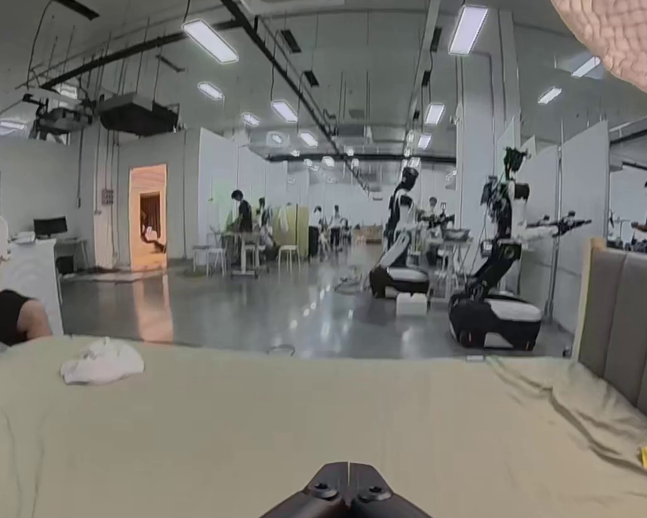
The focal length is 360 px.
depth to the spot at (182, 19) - 14.7 feet
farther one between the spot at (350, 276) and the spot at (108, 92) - the spot at (108, 92)
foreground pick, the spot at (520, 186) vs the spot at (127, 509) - the spot at (127, 509)
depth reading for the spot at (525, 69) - 17.8 feet
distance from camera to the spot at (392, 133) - 23.9 feet
